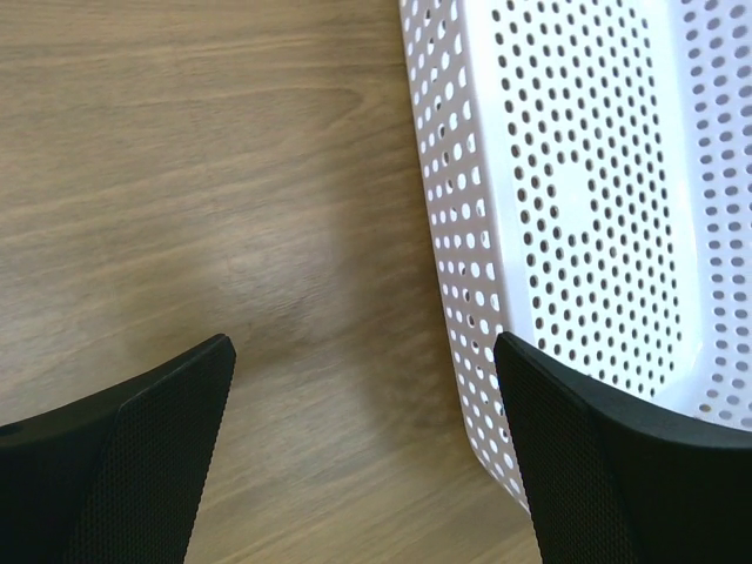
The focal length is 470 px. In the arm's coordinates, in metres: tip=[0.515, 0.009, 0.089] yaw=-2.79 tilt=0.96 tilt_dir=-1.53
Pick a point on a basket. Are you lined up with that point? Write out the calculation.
Basket: at (583, 126)
Spot straight below the gripper: (307, 331)
Error right in the image ≈ 0.153 m
Error up in the image ≈ 0.110 m
Image right, in the arm's axes = (cos(yaw), sin(yaw)) = (cos(-2.79), sin(-2.79)) = (-0.939, -0.344)
Image up, in the arm's axes = (-sin(yaw), cos(yaw)) = (0.344, -0.939)
Move = error right × image right + error up × image up = 0.153 × (-0.939, -0.344) + 0.110 × (0.344, -0.939) = (-0.106, -0.156) m
Target = tip + move = (0.515, 0.009) + (-0.106, -0.156) = (0.409, -0.147) m
Distance to move = √((-0.106)² + (-0.156)²) = 0.189 m
Lined up (within 0.02 m)? 0.189 ≥ 0.02, so no
